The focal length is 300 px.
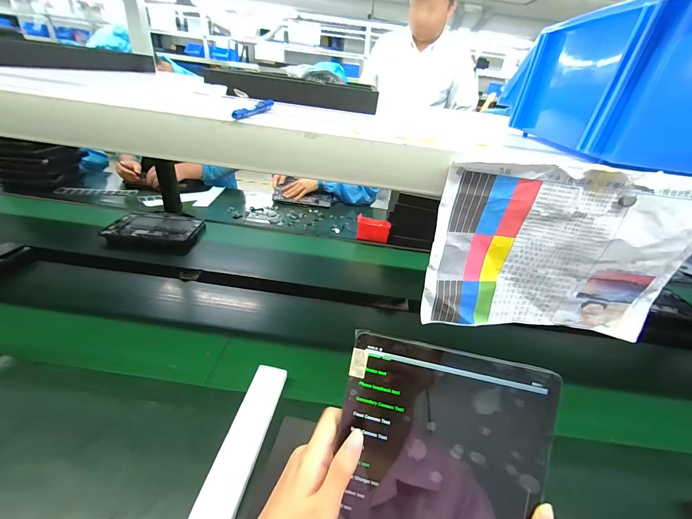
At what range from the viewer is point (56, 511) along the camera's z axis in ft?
1.21

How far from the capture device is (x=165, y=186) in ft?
3.39

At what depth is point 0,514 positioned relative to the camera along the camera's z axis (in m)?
0.35

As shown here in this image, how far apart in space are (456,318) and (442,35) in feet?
4.75

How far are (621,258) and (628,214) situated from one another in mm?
56

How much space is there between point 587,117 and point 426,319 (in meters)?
0.38

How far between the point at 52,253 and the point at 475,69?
68.52 inches

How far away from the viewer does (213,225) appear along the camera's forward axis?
1053mm

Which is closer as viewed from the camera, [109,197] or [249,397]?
[249,397]

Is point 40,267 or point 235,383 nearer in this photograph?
point 235,383

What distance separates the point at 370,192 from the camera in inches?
56.86

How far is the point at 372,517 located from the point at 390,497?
0.04m

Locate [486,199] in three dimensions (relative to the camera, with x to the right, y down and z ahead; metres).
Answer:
(0.154, -0.066, 0.335)

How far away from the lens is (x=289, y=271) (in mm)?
952

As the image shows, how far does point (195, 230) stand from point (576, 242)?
97.7cm

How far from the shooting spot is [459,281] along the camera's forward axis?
379mm

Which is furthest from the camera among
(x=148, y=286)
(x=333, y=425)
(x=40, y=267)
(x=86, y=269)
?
(x=148, y=286)

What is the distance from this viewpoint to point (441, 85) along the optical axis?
58.71 inches

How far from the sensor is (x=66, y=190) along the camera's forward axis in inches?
42.88

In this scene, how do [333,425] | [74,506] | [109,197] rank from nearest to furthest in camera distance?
[333,425], [74,506], [109,197]

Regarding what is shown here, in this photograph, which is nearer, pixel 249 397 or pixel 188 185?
pixel 249 397

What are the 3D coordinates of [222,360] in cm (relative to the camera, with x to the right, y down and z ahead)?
(-24.3, 19.9, 59.9)

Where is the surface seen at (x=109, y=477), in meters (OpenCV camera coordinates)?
(-0.321, 0.297, 0.414)
